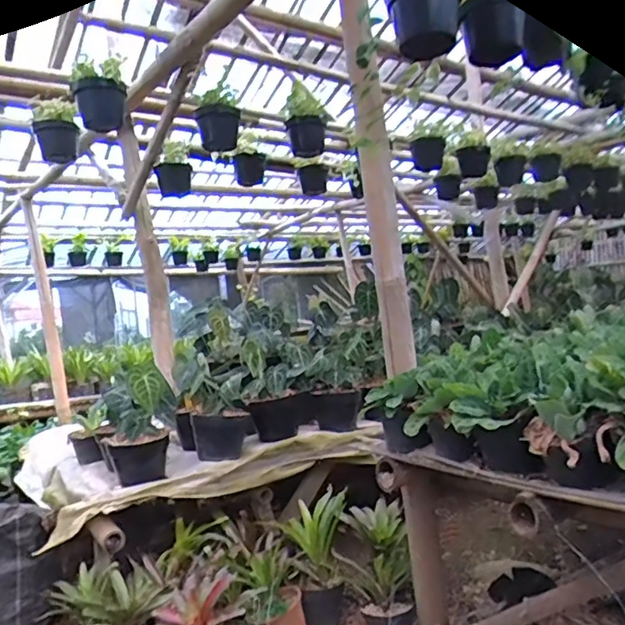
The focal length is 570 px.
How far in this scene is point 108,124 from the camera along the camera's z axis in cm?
179.4

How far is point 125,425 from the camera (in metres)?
2.046

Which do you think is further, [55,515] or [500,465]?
[55,515]

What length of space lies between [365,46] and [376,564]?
1387 mm

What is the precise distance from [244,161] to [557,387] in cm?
181.4

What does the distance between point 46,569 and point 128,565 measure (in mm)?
384

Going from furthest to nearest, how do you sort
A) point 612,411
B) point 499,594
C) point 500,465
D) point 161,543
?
1. point 161,543
2. point 499,594
3. point 500,465
4. point 612,411

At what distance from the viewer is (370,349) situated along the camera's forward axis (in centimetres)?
274.0

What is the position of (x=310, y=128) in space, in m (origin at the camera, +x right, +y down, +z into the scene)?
(-0.007, -0.675, 2.076)

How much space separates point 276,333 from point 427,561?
1441mm

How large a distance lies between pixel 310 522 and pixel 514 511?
0.889 m

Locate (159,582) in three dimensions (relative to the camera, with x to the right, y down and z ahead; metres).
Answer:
(-0.468, 0.823, 1.730)

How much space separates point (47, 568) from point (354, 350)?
1.558 m

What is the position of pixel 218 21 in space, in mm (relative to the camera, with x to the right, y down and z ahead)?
(-277, -859, 1672)

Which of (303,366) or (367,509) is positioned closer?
(367,509)

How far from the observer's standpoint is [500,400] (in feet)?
3.610

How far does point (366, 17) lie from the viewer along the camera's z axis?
1263mm

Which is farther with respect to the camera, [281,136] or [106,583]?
[281,136]

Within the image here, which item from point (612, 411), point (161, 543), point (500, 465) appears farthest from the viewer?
point (161, 543)

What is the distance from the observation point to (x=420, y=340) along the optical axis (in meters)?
2.855

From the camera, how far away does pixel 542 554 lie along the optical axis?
2.197 metres

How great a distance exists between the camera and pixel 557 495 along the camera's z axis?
3.319 feet

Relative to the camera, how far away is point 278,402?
2.294 meters
